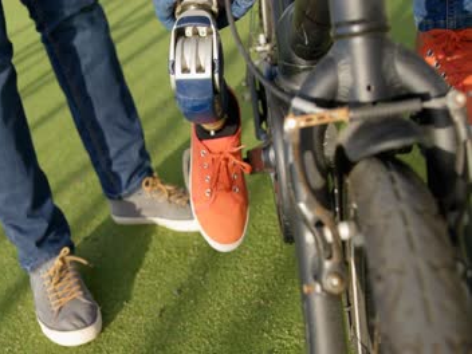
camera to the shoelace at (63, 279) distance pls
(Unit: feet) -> 5.9 ft
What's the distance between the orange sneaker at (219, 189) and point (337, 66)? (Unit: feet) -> 2.0 ft
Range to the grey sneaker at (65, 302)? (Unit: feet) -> 5.8 ft
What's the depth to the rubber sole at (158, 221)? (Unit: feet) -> 6.4 ft
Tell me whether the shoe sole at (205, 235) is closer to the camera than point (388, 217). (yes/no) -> no
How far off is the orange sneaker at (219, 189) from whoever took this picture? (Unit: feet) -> 5.6 ft
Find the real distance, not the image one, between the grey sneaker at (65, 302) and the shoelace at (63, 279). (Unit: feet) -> 0.2 ft
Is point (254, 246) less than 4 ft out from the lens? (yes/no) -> no
